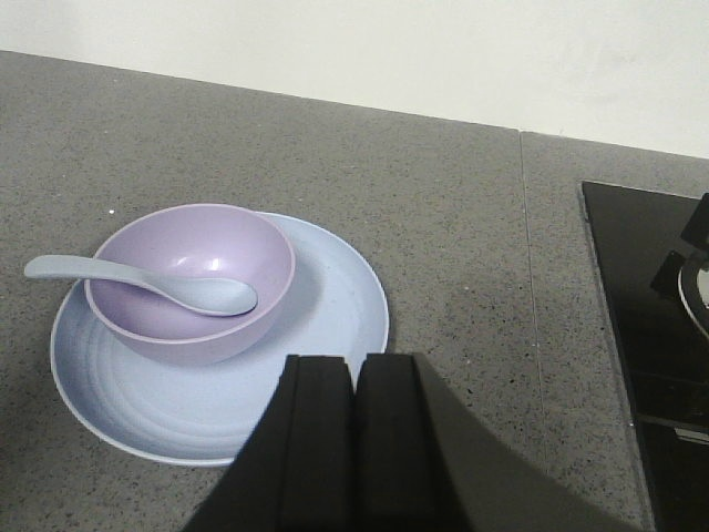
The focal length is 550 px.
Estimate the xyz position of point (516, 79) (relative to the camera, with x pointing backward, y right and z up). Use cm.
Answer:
(-62.1, 18.4, 19.2)

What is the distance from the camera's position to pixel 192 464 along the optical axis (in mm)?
294

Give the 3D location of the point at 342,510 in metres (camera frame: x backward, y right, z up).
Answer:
(-0.070, -0.001, -0.033)

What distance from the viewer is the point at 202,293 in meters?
0.402

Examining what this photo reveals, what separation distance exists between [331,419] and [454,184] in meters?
0.490

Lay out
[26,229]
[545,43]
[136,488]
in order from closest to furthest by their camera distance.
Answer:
[136,488], [26,229], [545,43]

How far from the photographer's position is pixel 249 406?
0.340 m

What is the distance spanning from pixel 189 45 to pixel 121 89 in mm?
98

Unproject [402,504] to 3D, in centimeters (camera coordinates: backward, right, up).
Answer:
(-7.4, 0.7, -3.4)

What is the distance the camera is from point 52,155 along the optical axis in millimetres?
550

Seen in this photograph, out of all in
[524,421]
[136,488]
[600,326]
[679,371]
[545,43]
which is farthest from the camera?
[545,43]

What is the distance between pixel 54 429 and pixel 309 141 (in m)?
0.380

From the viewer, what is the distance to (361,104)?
26.69 inches

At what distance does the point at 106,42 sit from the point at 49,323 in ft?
1.466

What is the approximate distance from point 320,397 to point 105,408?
28.2cm

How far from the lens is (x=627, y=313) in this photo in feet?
1.417

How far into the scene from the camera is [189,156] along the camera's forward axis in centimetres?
56.7

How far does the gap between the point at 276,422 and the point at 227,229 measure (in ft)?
1.116

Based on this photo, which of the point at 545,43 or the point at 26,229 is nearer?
the point at 26,229

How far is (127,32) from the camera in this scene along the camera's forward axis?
681 mm

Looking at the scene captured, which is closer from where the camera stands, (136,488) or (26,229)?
(136,488)

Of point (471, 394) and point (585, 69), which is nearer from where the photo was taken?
point (471, 394)

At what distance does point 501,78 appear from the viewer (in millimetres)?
623
